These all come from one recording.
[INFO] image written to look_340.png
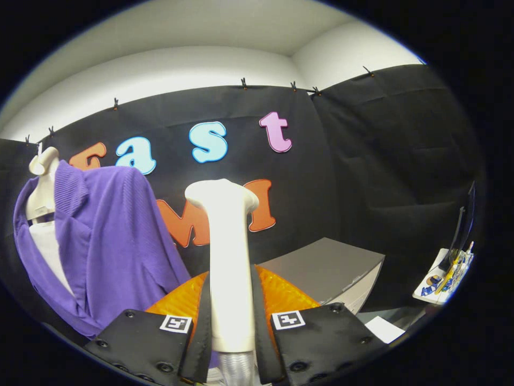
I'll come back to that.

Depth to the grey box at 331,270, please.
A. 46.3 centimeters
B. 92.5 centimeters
A
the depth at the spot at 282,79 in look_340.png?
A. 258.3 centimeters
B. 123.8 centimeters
B
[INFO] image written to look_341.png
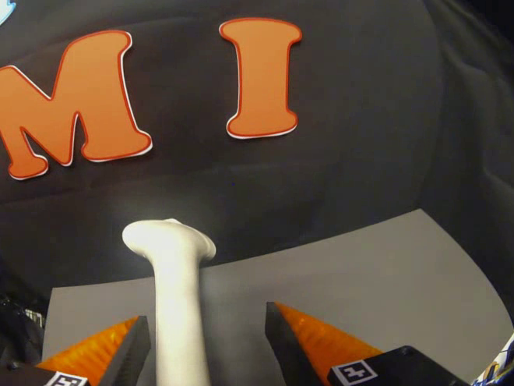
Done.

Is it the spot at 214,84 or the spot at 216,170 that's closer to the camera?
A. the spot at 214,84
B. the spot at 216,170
A
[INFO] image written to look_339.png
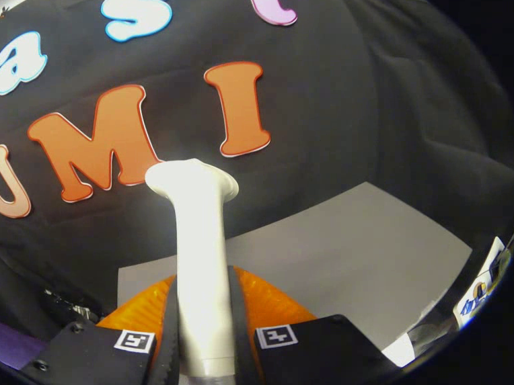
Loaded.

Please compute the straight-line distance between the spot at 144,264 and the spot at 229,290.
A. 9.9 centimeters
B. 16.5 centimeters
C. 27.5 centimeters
C
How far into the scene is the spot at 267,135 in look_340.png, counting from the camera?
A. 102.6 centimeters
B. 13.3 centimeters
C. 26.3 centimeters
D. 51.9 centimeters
A
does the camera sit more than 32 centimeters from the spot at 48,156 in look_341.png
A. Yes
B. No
A
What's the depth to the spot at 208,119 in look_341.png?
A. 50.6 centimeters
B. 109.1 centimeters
A
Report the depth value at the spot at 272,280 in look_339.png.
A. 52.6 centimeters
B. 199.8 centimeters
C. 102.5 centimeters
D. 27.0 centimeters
D
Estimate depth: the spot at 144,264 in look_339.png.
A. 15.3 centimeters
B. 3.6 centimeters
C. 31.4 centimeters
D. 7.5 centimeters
C
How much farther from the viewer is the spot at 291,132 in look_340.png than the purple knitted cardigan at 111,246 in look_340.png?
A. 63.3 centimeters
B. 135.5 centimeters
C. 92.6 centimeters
C
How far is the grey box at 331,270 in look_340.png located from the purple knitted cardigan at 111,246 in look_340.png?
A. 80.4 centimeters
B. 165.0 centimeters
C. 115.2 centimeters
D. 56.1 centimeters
D
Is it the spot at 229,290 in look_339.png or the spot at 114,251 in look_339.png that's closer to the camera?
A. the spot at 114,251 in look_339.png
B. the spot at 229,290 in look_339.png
B
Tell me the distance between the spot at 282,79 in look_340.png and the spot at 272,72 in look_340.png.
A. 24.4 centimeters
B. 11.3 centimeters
B
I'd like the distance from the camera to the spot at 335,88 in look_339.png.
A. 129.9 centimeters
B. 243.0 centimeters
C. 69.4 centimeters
C
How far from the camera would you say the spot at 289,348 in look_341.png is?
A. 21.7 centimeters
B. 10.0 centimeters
B
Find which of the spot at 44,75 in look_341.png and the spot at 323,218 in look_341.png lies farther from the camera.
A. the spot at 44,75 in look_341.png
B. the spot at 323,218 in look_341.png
B
